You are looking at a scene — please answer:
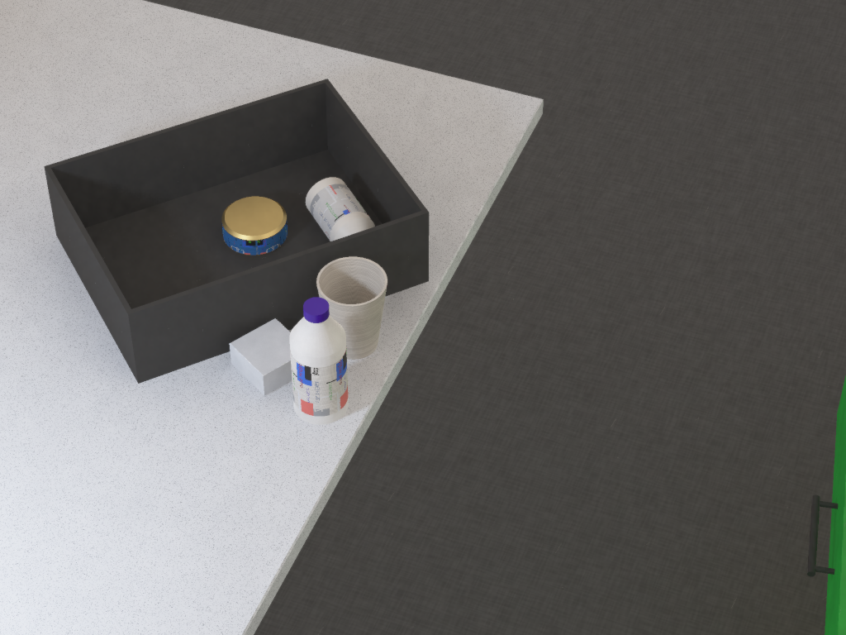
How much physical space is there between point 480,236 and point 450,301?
0.181 m

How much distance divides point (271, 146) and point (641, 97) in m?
1.422

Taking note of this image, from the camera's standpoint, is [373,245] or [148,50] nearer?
[373,245]

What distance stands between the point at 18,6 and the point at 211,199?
1.792ft

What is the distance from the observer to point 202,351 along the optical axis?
2.411 meters

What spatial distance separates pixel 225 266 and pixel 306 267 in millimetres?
179

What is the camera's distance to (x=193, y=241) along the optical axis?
8.435 feet

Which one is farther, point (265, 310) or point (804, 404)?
point (804, 404)

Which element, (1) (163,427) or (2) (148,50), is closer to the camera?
(1) (163,427)

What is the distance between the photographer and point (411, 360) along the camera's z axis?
11.117 ft

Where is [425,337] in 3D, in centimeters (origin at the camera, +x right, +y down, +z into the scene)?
(0.4, 3.6, 342.8)

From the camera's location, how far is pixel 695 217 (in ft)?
11.977

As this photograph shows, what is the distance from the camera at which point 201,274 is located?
2526 mm

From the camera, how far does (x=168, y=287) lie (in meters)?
2.509

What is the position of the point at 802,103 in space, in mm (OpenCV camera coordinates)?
(756, -426, 3890)

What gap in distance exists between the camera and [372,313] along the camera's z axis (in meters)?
2.365

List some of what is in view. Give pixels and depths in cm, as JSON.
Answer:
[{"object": "cup", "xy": [355, 301], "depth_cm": 243.9}]

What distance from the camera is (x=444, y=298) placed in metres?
3.497
